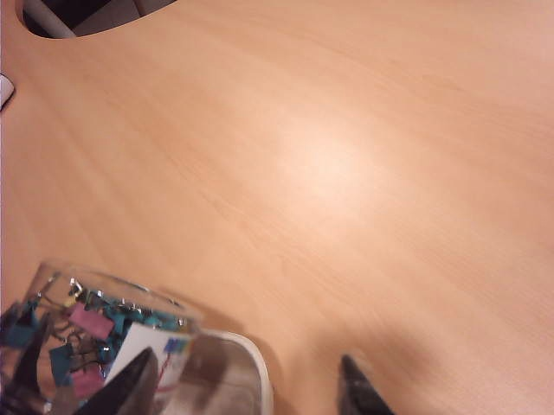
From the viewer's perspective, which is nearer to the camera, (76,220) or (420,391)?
(420,391)

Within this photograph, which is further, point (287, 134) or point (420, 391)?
point (287, 134)

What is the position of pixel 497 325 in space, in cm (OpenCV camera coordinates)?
(14.3, 8.0, 26.4)

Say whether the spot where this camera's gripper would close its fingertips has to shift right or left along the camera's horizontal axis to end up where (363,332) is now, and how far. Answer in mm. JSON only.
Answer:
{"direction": "right", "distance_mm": 70}

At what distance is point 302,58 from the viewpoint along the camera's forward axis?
0.469 meters

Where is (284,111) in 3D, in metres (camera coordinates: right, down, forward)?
(0.003, -0.106, 0.440)

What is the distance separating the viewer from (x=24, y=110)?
700mm

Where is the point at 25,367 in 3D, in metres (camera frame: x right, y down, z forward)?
(-0.140, 0.088, 0.215)

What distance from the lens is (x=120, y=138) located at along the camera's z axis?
1.775 ft

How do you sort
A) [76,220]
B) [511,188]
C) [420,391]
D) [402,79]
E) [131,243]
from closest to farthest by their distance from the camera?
[420,391] → [511,188] → [402,79] → [131,243] → [76,220]

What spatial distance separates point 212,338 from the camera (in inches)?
11.39

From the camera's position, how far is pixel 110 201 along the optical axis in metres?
0.485

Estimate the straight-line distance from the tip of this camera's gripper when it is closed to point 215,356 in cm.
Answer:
23.7

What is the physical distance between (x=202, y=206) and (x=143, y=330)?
22.0cm

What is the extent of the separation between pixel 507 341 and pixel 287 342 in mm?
155

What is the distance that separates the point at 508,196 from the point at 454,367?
133 millimetres

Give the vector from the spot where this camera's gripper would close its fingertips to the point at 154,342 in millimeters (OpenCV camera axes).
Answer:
(-59, 36, 115)

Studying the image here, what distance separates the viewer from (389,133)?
37.0cm

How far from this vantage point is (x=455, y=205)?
12.30 inches

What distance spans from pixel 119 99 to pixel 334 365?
19.43 inches

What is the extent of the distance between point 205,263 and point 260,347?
10.4 cm

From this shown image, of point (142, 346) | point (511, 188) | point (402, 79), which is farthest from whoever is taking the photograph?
point (402, 79)

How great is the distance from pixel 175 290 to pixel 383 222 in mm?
208

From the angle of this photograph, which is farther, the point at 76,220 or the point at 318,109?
the point at 76,220

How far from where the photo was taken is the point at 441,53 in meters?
0.390

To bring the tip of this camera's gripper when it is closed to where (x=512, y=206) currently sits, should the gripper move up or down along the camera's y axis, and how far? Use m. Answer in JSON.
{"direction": "up", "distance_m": 0.037}

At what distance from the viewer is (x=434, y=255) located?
30.1cm
